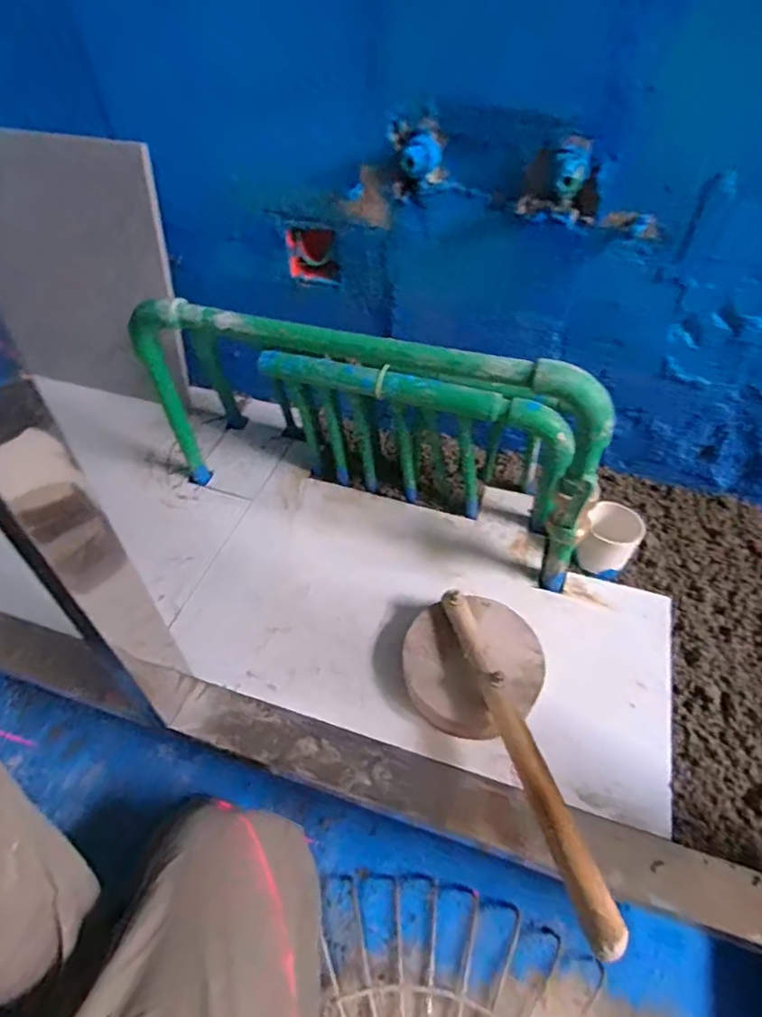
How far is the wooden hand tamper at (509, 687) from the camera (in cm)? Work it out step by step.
Endpoints: (406, 631), (629, 935)
True size ≈ 36.4 cm
Size in the image = √((629 - 406)² + (935 - 631)²) = 377 px
Focal length ≈ 570 px
Depth = focal length · true size / size in the image = 570 · 36.4 / 377 = 55.0 cm
